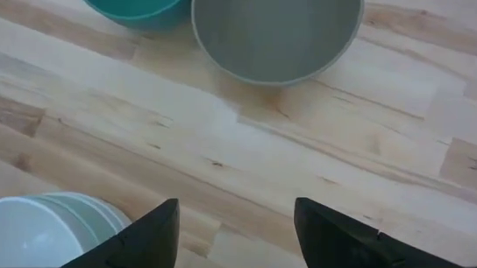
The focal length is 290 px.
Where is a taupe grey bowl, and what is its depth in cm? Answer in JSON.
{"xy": [274, 40], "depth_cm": 29.8}
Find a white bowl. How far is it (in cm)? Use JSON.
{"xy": [20, 233], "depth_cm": 25.9}
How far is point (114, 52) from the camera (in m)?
0.354
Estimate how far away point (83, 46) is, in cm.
36.1
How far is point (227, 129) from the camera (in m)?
0.325
